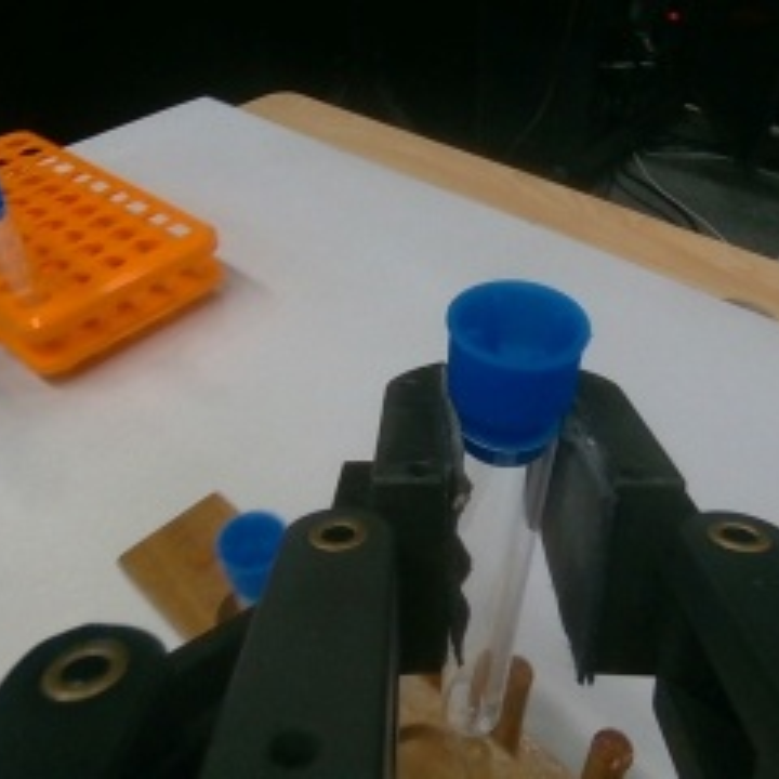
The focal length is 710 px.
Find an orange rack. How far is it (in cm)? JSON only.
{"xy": [124, 264], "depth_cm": 38.9}
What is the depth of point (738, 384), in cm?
37.7
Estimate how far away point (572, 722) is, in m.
0.25
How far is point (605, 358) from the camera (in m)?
0.40
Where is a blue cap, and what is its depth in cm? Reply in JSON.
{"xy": [248, 537], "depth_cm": 16.0}
